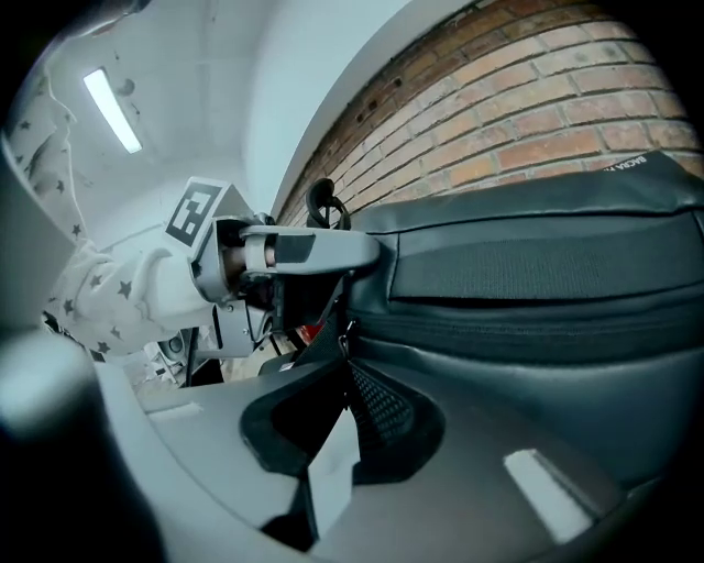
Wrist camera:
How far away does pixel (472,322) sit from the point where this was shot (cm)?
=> Approx. 8.7 cm.
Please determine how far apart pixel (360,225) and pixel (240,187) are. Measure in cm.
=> Approx. 312.3 cm.
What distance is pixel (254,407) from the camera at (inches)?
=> Approx. 1.9 in.
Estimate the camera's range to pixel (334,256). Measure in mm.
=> Approx. 109 mm.
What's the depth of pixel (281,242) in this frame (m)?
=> Approx. 0.105 m.
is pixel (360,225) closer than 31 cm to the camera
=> Yes.
